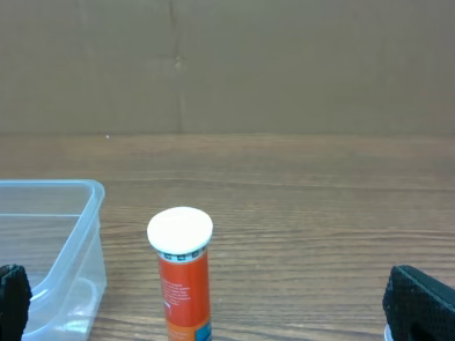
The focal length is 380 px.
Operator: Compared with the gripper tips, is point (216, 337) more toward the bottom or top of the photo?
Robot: Bottom
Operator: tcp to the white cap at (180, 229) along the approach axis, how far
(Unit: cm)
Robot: ~9.0 cm
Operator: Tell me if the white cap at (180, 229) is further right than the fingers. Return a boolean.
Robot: False
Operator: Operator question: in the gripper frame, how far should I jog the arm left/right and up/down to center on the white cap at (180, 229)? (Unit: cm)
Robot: 1.2 cm to the left / 4.8 cm down
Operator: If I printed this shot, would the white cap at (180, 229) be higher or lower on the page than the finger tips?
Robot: Higher
